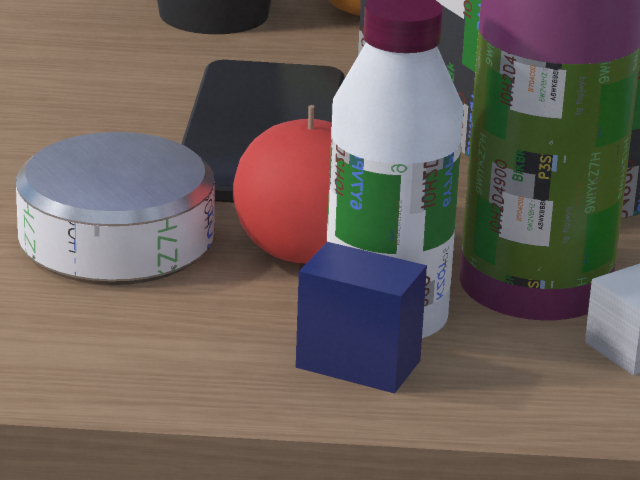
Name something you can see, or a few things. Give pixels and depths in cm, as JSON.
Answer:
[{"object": "bottle", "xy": [399, 148], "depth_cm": 76.9}, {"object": "block", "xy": [360, 316], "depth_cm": 76.7}]

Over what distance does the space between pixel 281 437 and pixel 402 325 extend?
0.210 feet

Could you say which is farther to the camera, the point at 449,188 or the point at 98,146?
the point at 98,146

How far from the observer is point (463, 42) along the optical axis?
947mm

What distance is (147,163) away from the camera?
868 millimetres

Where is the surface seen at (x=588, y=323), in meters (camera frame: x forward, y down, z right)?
(0.810, 0.034, 0.109)

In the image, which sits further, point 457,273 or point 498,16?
point 457,273

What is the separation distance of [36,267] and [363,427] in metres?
0.18

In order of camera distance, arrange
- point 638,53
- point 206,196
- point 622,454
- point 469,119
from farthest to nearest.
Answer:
point 469,119 > point 206,196 > point 638,53 > point 622,454

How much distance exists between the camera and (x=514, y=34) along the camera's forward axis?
778 millimetres

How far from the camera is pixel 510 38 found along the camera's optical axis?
780 mm

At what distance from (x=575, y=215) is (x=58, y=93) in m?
0.32

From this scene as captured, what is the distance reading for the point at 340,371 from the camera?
2.566 ft

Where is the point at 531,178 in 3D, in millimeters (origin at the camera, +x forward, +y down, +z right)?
(801, -25, 85)

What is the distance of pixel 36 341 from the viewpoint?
801 mm

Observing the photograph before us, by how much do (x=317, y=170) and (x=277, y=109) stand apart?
0.16 meters

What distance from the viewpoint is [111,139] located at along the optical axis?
88.8 centimetres

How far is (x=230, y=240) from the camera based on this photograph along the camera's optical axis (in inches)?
34.73
